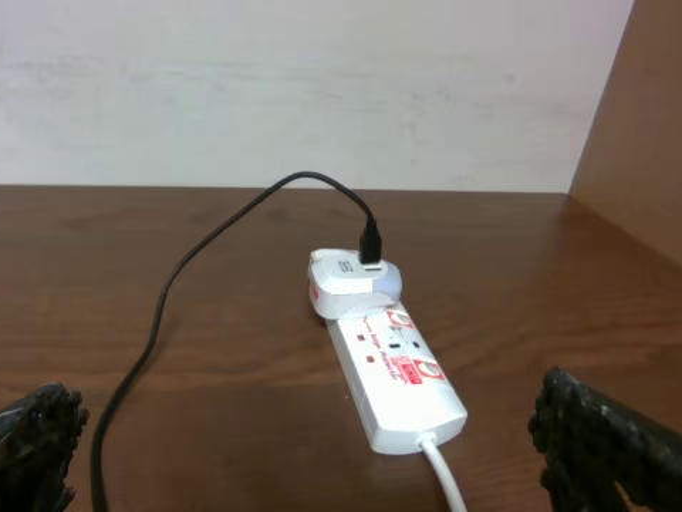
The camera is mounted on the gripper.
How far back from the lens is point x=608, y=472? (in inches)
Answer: Its depth is about 3.1 inches.
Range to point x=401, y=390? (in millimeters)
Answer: I'd estimate 305 millimeters.
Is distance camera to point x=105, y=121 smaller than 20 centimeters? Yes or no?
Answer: No.
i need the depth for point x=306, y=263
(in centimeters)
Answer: I'd estimate 47.1 centimeters.
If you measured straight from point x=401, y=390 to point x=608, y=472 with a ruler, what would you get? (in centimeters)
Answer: approx 23.2 centimeters
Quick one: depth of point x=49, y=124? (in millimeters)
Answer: Roughly 504 millimeters.
